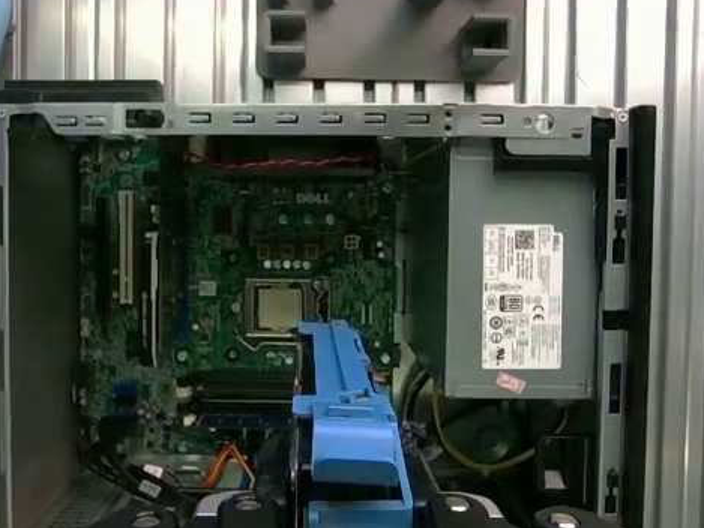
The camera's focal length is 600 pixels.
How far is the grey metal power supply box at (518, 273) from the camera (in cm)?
31.8
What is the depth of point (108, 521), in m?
0.105
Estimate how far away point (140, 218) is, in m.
0.451
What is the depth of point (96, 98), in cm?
31.7
